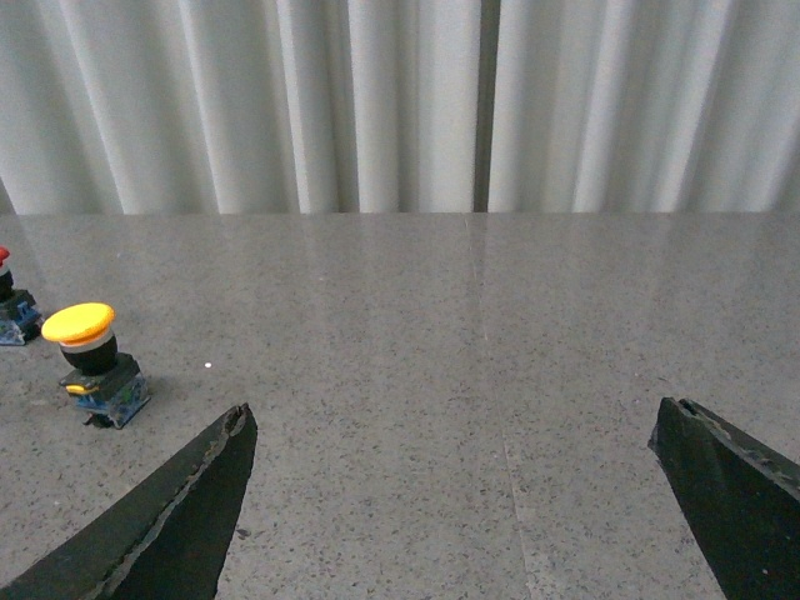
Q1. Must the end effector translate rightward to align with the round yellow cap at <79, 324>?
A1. no

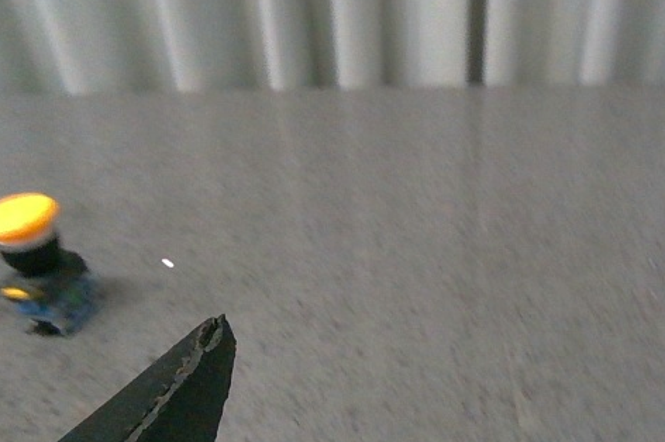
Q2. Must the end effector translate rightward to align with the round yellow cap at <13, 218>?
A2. no

